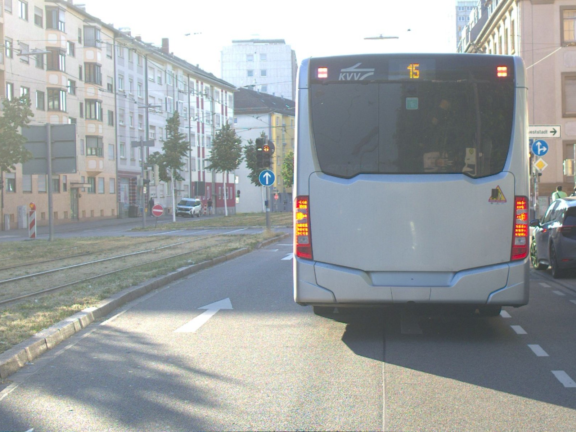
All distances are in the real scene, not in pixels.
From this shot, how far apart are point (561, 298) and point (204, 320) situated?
21.4 ft

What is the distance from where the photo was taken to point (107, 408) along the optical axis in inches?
359

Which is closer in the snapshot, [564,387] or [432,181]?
[564,387]

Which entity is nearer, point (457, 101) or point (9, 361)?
point (9, 361)

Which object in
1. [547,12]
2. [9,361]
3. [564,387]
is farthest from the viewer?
[547,12]

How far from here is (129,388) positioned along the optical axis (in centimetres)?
1017

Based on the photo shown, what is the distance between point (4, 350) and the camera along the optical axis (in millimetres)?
11750

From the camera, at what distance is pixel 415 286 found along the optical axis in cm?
1290

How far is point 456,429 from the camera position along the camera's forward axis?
834 centimetres

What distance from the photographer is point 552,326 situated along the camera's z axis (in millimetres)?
15137

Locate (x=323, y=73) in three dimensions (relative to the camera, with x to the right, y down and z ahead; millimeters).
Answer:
(374, -1488, 12926)

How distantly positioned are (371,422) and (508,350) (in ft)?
14.7

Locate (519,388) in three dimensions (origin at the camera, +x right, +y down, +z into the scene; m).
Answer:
(1.90, 1.41, 10.13)

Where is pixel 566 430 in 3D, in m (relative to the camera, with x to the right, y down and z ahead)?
(1.89, 1.45, 8.35)

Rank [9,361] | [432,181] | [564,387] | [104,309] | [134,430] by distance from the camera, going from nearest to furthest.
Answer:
[134,430]
[564,387]
[9,361]
[432,181]
[104,309]

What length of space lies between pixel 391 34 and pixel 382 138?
140 ft

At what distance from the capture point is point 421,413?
29.6 ft

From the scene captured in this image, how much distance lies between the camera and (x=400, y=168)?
12.9 metres

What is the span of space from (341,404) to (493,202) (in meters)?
4.16

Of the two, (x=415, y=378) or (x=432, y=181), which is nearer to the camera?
(x=415, y=378)

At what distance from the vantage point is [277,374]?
36.0ft

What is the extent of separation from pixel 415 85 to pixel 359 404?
4.60m

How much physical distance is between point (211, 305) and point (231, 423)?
31.5 feet
